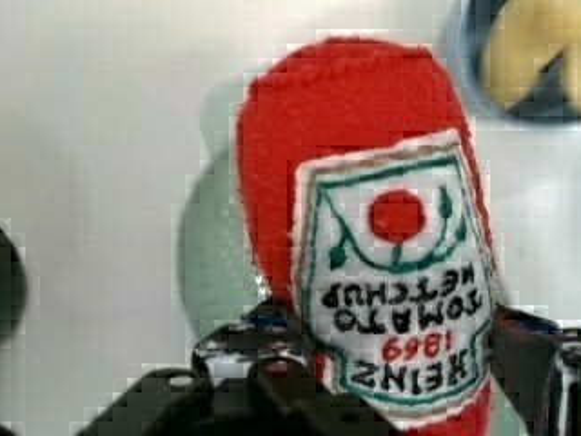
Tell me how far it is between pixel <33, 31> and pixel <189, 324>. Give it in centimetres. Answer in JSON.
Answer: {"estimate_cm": 21.3}
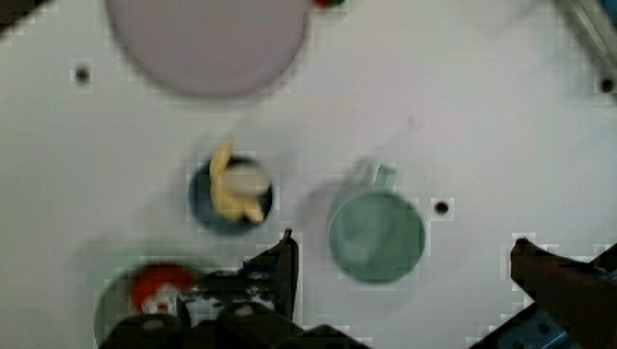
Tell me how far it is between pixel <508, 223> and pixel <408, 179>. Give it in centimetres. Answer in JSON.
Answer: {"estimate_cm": 13.6}
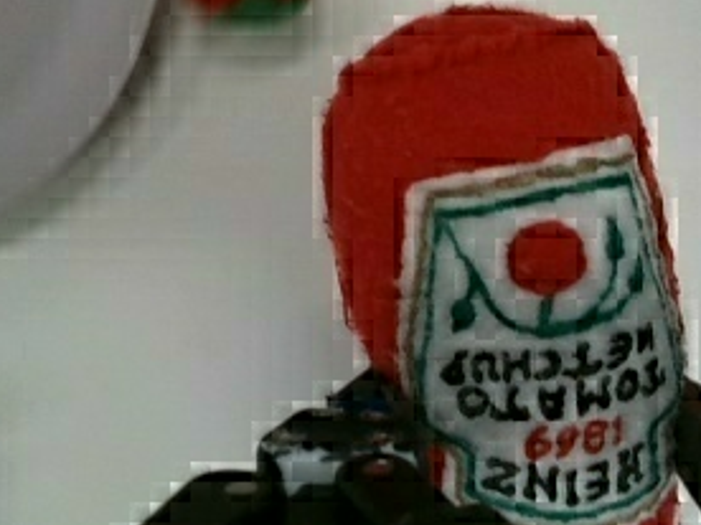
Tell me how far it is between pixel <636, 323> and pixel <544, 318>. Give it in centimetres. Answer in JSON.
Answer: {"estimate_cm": 1.7}
